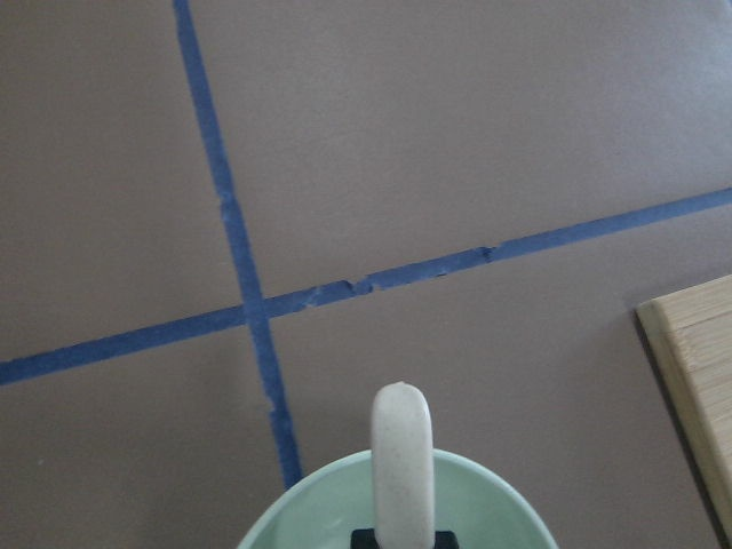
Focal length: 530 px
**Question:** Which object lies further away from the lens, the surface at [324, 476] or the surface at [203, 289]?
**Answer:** The surface at [203, 289]

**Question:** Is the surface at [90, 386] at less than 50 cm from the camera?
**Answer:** Yes

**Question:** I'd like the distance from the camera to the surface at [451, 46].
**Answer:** 32.6 cm

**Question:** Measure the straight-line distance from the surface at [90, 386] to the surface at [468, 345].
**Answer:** 18.0 cm

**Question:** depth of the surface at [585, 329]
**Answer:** 29.3 cm

